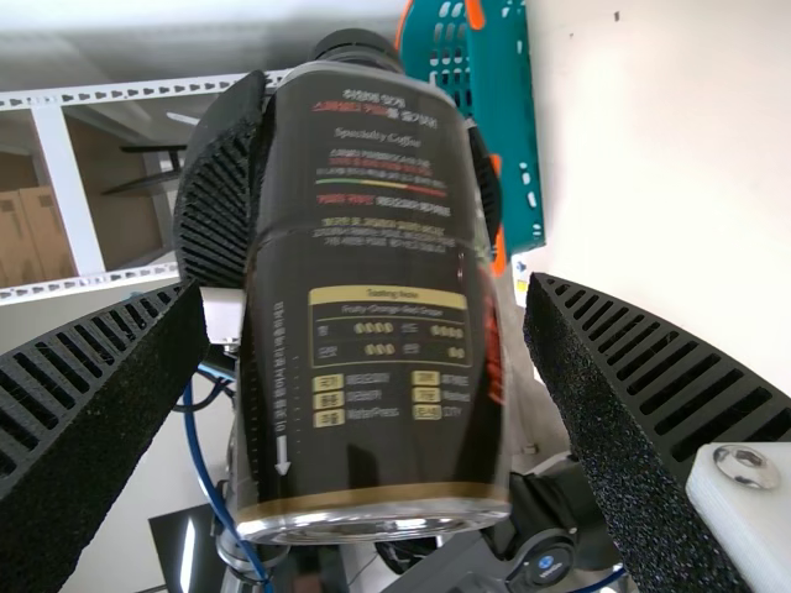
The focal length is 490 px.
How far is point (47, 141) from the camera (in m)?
0.957
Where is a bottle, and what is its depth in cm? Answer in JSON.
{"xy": [371, 272], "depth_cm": 8.9}
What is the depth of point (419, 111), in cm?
10.7
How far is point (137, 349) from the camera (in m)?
0.087
